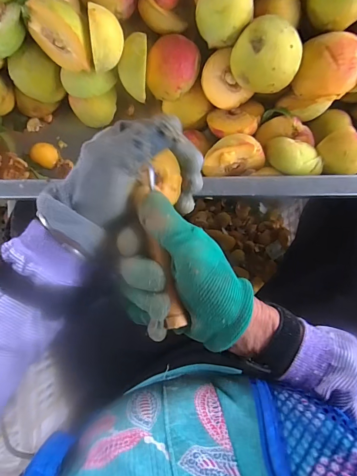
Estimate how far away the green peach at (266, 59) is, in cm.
34.7
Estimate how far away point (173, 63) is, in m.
0.363
